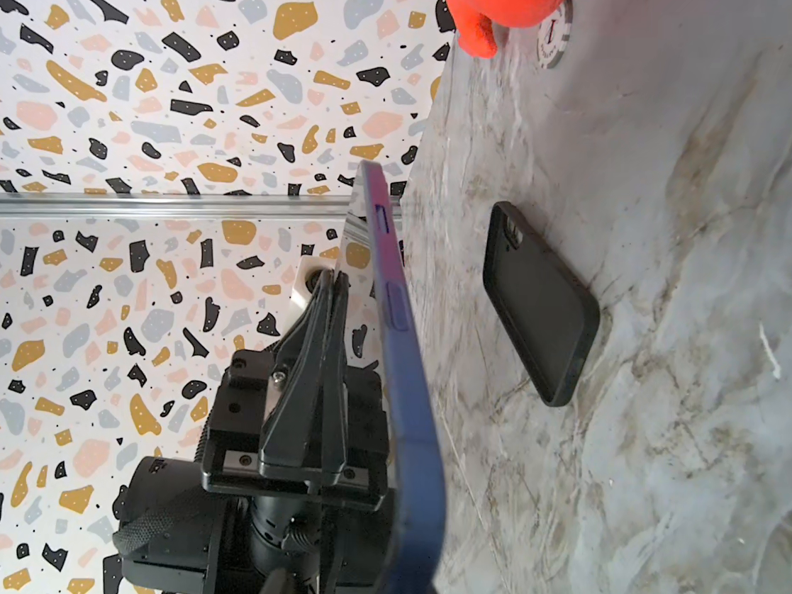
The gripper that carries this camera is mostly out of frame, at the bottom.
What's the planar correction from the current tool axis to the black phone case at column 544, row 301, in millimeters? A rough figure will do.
131 millimetres to the right and 43 millimetres down
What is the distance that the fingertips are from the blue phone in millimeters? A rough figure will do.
39 millimetres
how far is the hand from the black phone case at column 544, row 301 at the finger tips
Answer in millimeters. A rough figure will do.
261 millimetres
